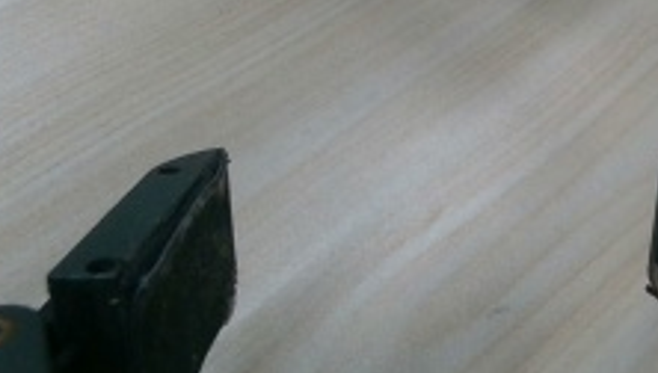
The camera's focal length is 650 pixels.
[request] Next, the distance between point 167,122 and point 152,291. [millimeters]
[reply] It's about 82 mm.
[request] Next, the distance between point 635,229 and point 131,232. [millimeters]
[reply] It's about 107 mm.
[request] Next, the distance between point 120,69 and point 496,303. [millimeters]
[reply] It's about 101 mm.
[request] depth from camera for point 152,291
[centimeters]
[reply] Somewhere near 7.2 cm.
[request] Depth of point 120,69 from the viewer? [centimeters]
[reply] About 15.5 cm from the camera.
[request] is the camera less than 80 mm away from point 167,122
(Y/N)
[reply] N
